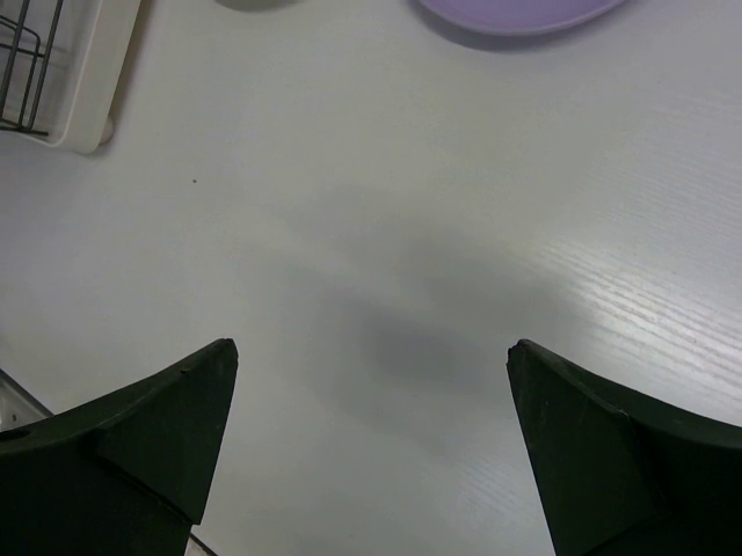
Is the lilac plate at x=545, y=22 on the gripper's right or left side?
right
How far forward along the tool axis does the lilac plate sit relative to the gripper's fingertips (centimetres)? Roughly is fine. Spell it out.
twenty-two centimetres
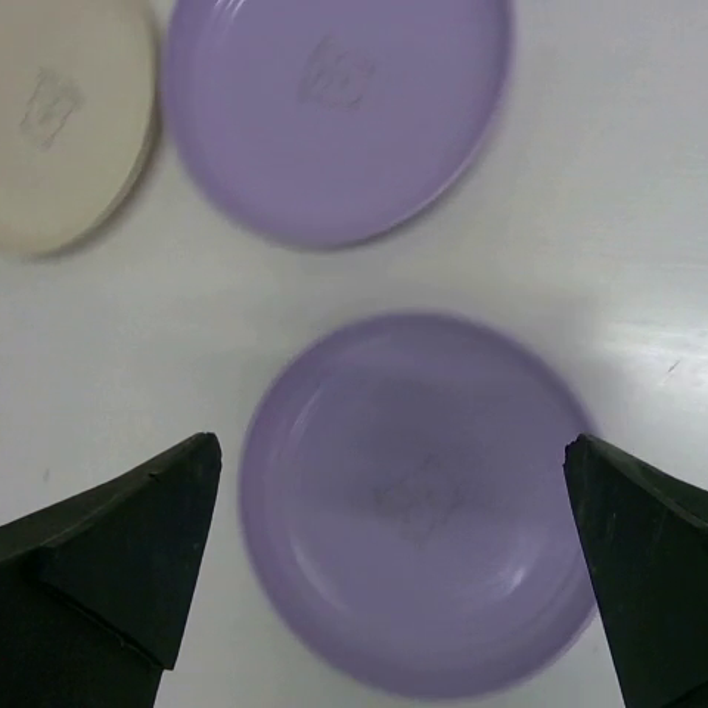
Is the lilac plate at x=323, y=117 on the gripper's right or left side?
left
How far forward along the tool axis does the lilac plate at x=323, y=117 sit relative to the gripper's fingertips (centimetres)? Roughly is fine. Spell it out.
twenty-three centimetres
